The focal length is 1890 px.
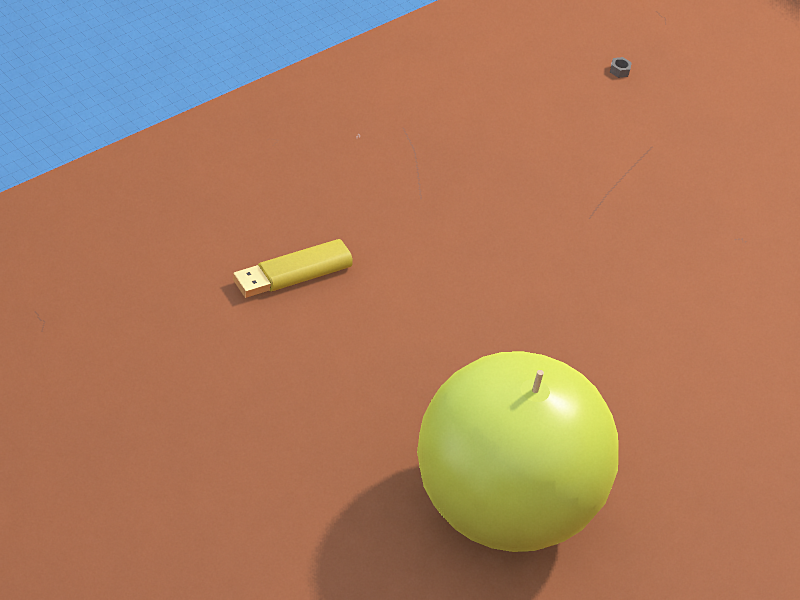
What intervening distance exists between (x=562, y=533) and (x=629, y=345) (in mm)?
139

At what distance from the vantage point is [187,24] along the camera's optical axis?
83.93 inches

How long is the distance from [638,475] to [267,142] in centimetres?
24.0

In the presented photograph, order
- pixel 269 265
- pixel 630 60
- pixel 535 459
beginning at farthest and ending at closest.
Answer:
1. pixel 630 60
2. pixel 269 265
3. pixel 535 459

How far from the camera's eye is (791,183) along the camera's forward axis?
2.979 feet

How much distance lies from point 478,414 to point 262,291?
0.494ft

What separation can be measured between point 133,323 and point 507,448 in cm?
18.7

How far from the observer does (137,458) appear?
740mm

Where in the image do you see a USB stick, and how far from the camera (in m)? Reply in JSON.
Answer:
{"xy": [293, 268], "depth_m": 0.811}

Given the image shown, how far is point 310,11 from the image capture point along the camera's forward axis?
7.147 feet

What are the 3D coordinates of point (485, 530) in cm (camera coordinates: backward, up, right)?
(-70.0, -8.5, 3.2)

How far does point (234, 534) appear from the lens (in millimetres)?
721

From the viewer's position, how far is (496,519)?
693mm

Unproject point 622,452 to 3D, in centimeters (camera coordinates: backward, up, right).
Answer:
(-77.6, -6.3, 9.1)

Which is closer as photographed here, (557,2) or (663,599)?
(663,599)

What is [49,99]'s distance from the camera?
2.01 meters

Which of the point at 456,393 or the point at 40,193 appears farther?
the point at 40,193

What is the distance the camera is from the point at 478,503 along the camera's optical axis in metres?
0.69
